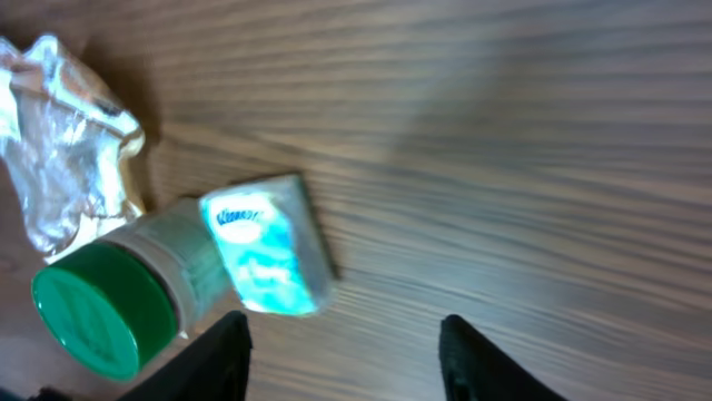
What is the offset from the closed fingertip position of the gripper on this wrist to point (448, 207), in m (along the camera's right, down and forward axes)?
(0.046, -0.031, 0.076)

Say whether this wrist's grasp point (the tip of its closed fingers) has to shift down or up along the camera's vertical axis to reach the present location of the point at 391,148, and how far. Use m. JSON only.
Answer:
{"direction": "up", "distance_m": 0.058}

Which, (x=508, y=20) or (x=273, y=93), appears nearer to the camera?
(x=508, y=20)

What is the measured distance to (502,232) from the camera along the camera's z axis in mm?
166

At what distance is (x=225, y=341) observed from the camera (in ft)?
0.240

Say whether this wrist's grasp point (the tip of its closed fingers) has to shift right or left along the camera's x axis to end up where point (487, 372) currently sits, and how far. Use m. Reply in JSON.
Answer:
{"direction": "right", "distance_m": 0.025}

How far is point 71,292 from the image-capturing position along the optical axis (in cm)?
16.0

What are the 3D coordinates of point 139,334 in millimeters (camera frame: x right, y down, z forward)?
(-95, 61, 160)

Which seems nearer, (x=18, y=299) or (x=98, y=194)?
(x=98, y=194)

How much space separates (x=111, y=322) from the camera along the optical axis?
15.9 cm

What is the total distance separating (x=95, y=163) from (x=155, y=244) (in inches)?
3.21

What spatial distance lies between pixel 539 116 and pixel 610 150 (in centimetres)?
3.0

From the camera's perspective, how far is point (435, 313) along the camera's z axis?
0.198m

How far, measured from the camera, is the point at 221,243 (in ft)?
0.629

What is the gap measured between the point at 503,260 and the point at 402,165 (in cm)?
6.6

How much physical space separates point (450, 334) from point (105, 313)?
0.496 feet

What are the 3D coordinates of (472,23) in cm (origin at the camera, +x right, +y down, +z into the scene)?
(4.6, -6.7, 13.8)

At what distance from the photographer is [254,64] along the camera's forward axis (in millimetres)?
177

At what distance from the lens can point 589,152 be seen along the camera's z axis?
141 mm

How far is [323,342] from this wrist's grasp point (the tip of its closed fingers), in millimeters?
158

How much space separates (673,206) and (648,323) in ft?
0.187

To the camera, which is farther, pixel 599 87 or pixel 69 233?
pixel 69 233

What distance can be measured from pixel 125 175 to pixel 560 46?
0.776ft

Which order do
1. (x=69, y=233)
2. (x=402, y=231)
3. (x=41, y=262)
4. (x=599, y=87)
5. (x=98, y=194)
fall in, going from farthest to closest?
(x=41, y=262)
(x=69, y=233)
(x=98, y=194)
(x=402, y=231)
(x=599, y=87)

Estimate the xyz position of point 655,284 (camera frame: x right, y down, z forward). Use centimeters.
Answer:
(12.8, 3.6, 15.1)

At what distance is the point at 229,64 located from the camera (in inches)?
7.17

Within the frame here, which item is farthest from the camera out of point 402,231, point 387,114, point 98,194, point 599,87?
point 98,194
